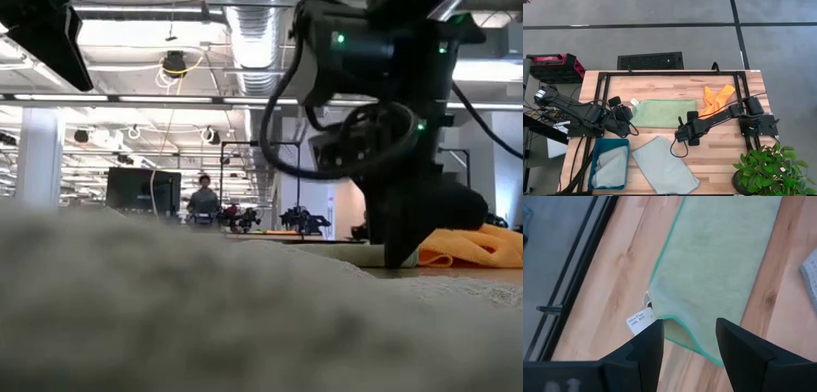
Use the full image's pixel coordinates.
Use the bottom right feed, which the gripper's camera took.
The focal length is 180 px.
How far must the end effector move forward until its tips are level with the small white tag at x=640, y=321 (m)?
0.181
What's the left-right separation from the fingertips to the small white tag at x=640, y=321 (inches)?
2.7 to the left
